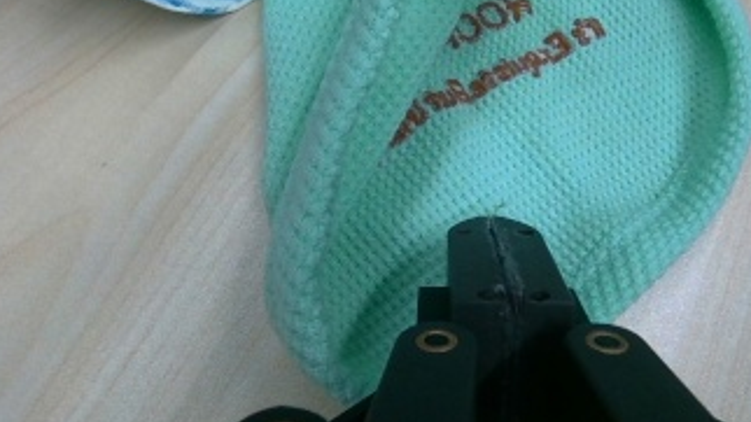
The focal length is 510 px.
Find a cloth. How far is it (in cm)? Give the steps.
Location: (500, 99)
Opposite edges: (264, 174), (738, 174)
Apparent size = 738 - 264 = 474 px
Actual size: about 11.7 cm
Depth = focal length * actual size / apparent size = 510 * 11.7 / 474 = 12.6 cm
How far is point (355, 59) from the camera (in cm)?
9.6
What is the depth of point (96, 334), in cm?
10.3
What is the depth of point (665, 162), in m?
0.130
